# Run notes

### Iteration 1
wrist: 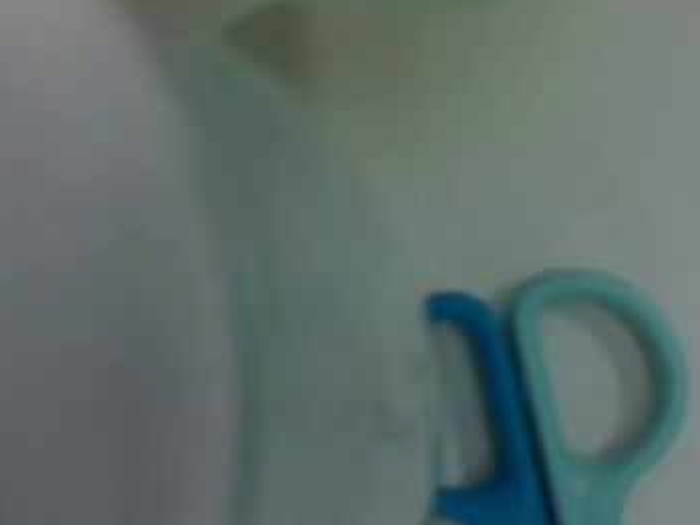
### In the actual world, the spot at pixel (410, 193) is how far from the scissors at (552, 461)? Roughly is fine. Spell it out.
Five centimetres.

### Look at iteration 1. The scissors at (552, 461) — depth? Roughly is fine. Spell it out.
Nineteen centimetres.


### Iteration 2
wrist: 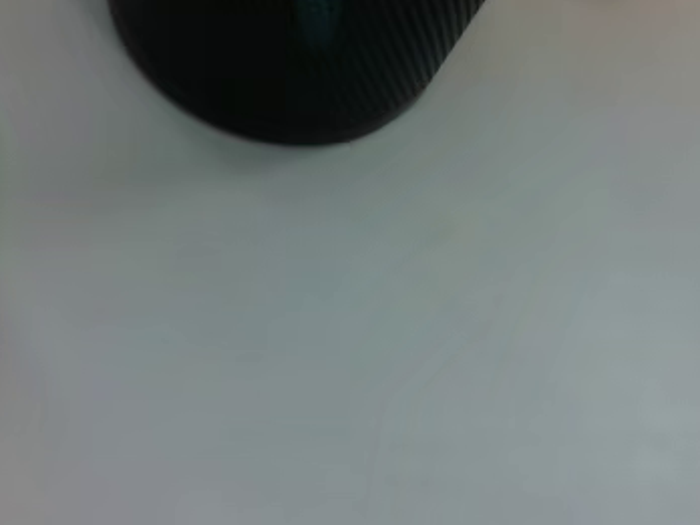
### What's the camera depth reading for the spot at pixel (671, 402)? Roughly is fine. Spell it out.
Twenty-seven centimetres.

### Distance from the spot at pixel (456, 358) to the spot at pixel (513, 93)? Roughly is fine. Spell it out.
Seven centimetres.

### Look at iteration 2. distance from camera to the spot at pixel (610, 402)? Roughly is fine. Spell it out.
Twenty-six centimetres.

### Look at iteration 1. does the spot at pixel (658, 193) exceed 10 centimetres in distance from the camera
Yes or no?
Yes.

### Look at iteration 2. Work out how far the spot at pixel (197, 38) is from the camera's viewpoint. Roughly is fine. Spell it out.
Twenty-four centimetres.

